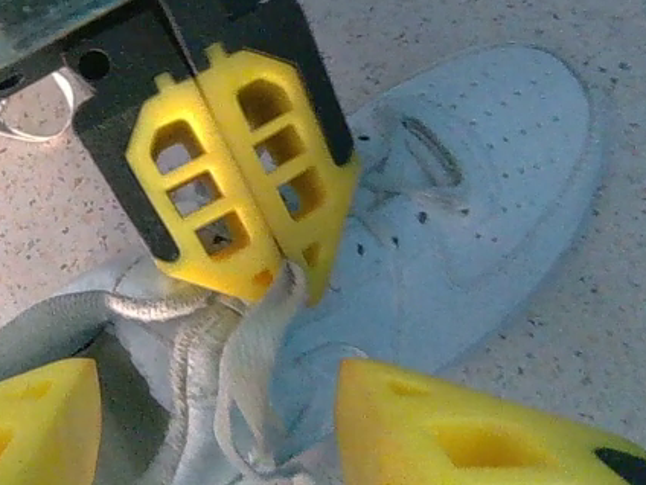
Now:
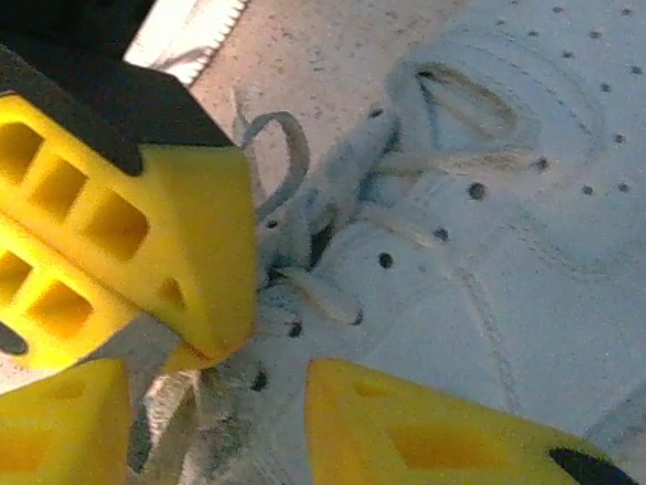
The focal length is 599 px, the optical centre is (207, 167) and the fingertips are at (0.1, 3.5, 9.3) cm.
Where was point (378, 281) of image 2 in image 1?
[352, 263]
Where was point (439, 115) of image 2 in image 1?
[408, 157]
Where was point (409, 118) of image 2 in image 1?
[395, 152]
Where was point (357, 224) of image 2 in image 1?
[350, 219]
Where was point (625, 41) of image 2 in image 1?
[520, 151]
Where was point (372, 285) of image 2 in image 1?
[347, 265]
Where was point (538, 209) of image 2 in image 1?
[450, 239]
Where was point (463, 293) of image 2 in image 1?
[394, 282]
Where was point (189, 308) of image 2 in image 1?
[318, 268]
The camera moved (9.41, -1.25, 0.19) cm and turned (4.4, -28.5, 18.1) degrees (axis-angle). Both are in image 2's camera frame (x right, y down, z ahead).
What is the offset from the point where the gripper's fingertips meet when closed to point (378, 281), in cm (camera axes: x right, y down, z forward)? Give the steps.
Match in image 1: (352, 263)
Lens distortion: small
With the camera's turn undone = (352, 263) rotated by (-4.4, 28.5, -18.1) degrees = (793, 225)
Shift in x = 793 - 378 = 415 px
Pixels from centre = 793 - 207 = 586 px
Depth = (focal length × move right - pixels from centre × move ahead) / shift = (599 × 9.41 - 586 × 0.19) / 415 = (5636.59 - 111.34) / 415 = 5525.25 / 415 = 13.3 cm
Right of the camera = (x - centre x) × depth / focal length = (378 - 207) × 13.3 / 599 = 3.8 cm
Down from the camera = (y - centre y) × depth / focal length = (281 - 167) × 13.3 / 599 = 2.5 cm
Offset = (right, down, depth) - fingertips = (3.8, 2.5, 13.3) - (0.1, 3.5, 9.3) = (3.7, -1.0, 4.0) cm
If I closed now, would that point be between the fingertips? no
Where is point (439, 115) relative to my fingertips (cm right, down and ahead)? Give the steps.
Match in image 1: (408, 157)
Lens distortion: small
With the camera's turn undone = (408, 157) rotated by (-4.4, 28.5, -18.1) degrees = (830, 63)
Shift in x = 830 - 439 = 391 px
Pixels from centre = 830 - 207 = 623 px
Depth = (focal length × move right - pixels from centre × move ahead) / shift = (599 × 9.41 - 623 × 0.19) / 391 = (5636.59 - 118.37) / 391 = 5518.22 / 391 = 14.1 cm
Right of the camera = (x - centre x) × depth / focal length = (439 - 207) × 14.1 / 599 = 5.5 cm
Down from the camera = (y - centre y) × depth / focal length = (115 - 167) × 14.1 / 599 = -1.2 cm
Offset = (right, down, depth) - fingertips = (5.5, -1.2, 14.1) - (0.1, 3.5, 9.3) = (5.4, -4.7, 4.8) cm
If I closed now, would that point be between the fingertips? no
